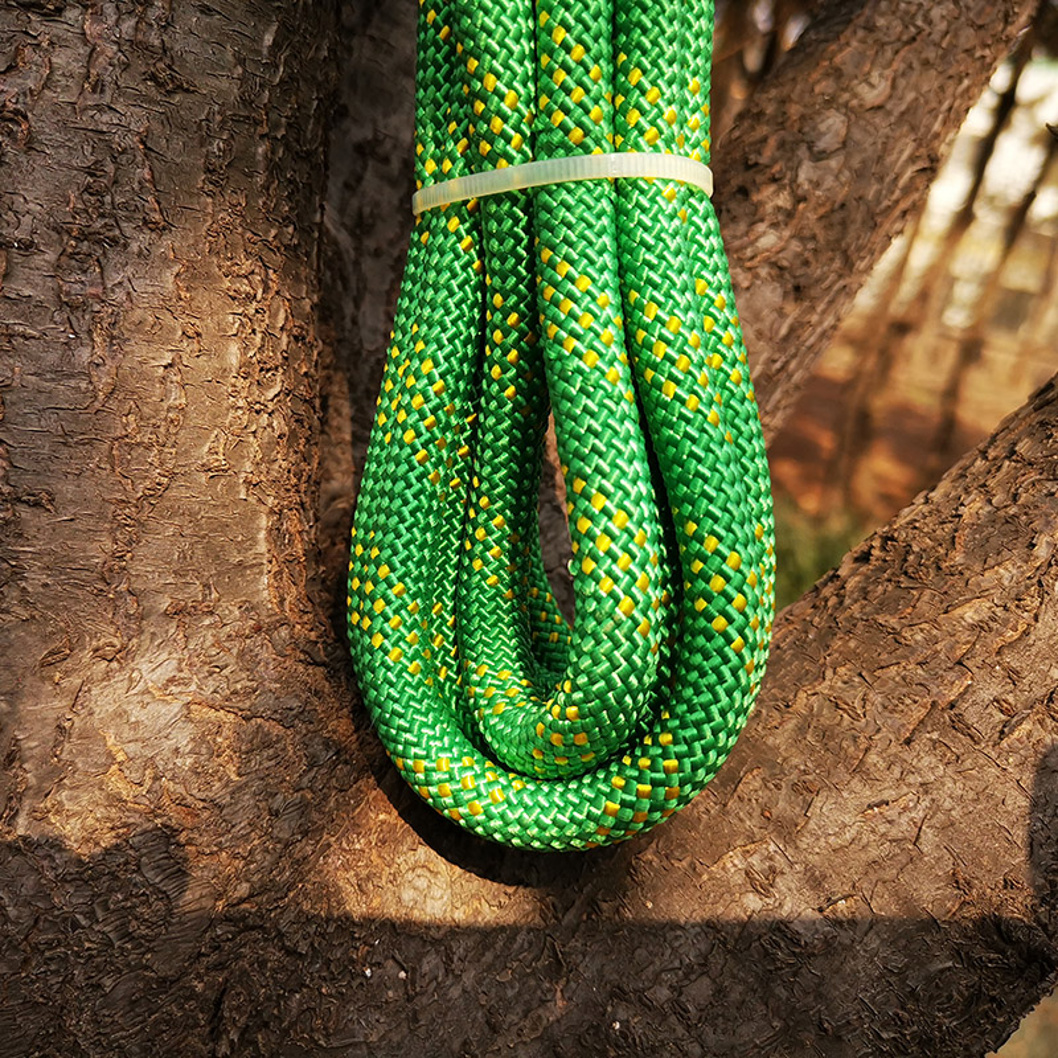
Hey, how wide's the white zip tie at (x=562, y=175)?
The estimated width of the white zip tie at (x=562, y=175) is 0.003 m.
